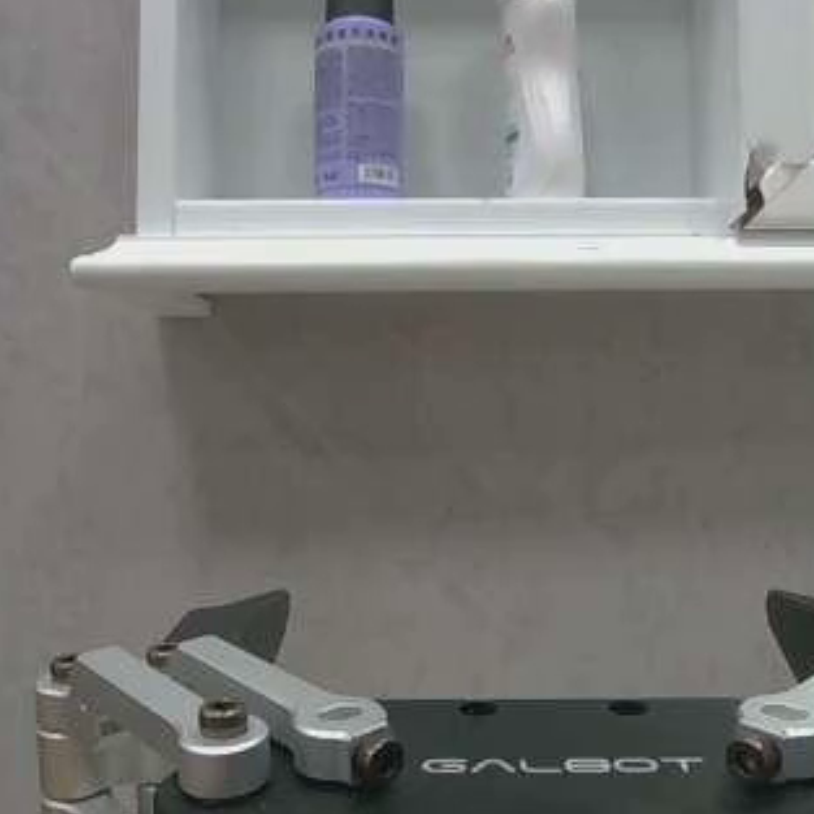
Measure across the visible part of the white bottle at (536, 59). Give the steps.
Physical span ≈ 3.5 cm
Opposite edges: (504, 61), (575, 58)
Apparent span = sqrt((575 - 504)^2 + (61 - 58)^2) = 71 px
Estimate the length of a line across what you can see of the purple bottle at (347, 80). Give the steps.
Physical span ≈ 4.2 cm
Opposite edges: (315, 80), (401, 80)
Apparent span = 401 - 315 = 86 px
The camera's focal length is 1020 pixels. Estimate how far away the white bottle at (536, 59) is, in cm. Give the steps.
Depth = focal length * physical span / apparent span = 1020 * 3.5 / 71 = 50.3 cm
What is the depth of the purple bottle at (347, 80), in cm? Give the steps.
Depth = focal length * physical span / apparent span = 1020 * 4.2 / 86 = 49.8 cm
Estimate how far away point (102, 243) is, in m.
0.57
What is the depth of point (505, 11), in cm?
51.2
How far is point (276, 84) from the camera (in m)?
0.57
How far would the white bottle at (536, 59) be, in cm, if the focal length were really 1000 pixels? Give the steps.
Depth = focal length * physical span / apparent span = 1000 * 3.5 / 71 = 49.3 cm
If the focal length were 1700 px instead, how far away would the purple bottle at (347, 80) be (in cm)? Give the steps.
Depth = focal length * physical span / apparent span = 1700 * 4.2 / 86 = 83.0 cm
